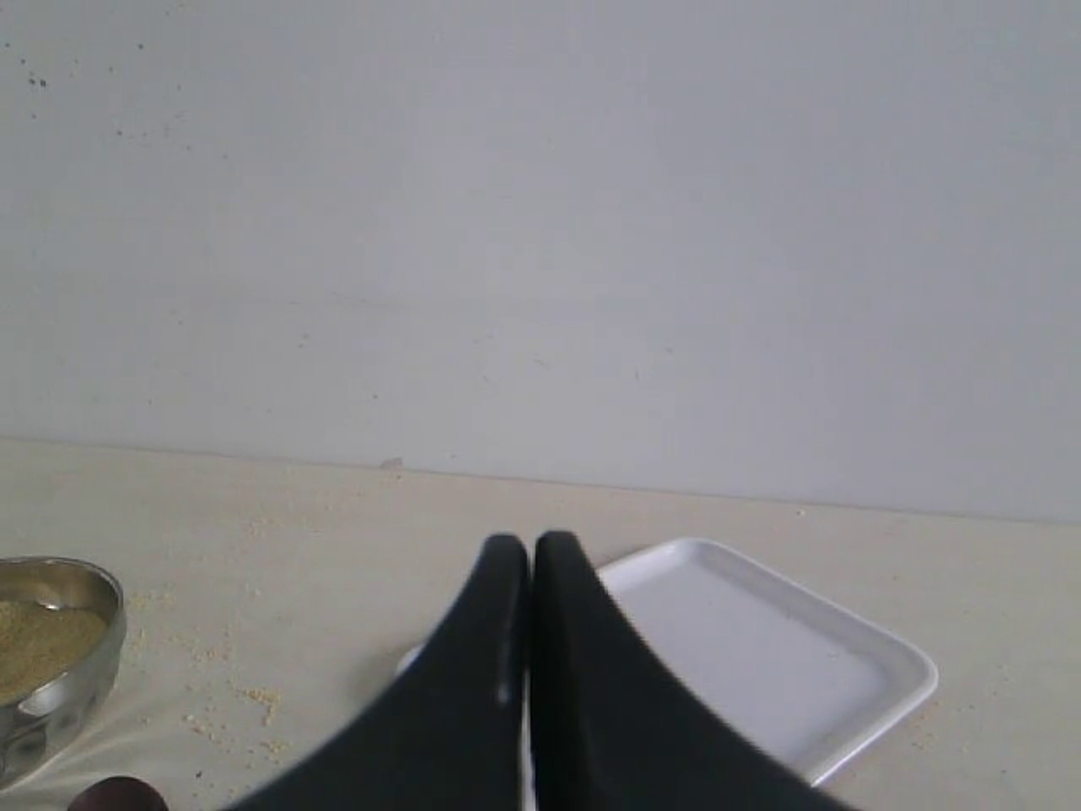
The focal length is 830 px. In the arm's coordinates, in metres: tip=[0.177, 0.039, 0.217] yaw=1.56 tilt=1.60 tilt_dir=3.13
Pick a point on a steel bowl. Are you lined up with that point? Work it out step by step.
Steel bowl: at (43, 718)
Spot straight below the gripper: below the image
Gap right in the image ≈ -0.213 m
Gap up in the image ≈ 0.196 m
Image right, in the arm's axes = (cos(yaw), sin(yaw)) = (cos(1.56), sin(1.56)) = (0.011, 1.000)
Image up, in the arm's axes = (-sin(yaw), cos(yaw)) = (-1.000, 0.011)
Move = gap right × image right + gap up × image up = -0.213 × (0.011, 1.000) + 0.196 × (-1.000, 0.011) = (-0.198, -0.211) m
Target = tip + move = (0.177, 0.039) + (-0.198, -0.211) = (-0.021, -0.172) m
Length of the move = √((-0.198)² + (-0.211)²) = 0.289 m
Lined up (within 0.02 m)? 0.289 ≥ 0.02, so no
